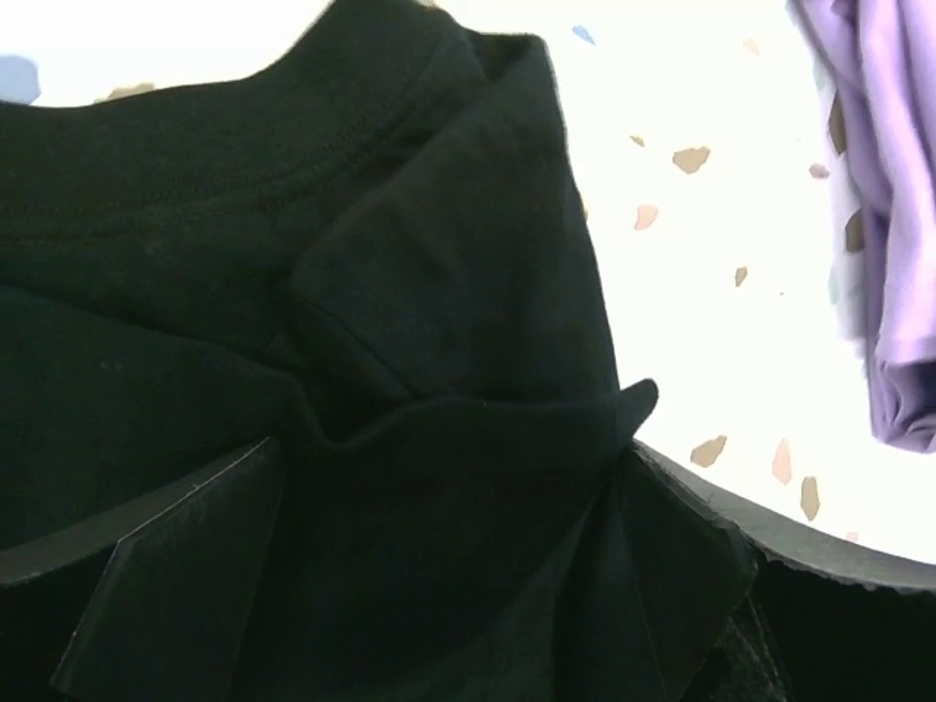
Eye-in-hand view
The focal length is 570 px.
Input: To tow the black t-shirt located at column 323, row 259 closer to the centre of the photo, which side of it should the rope be tied to, left or right? Format: JSON
Output: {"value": "right"}
Input: To hold on to the part of the cloth located at column 879, row 43 with a single half-width crop, which side should I cut away, left or right? Format: JSON
Output: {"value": "left"}
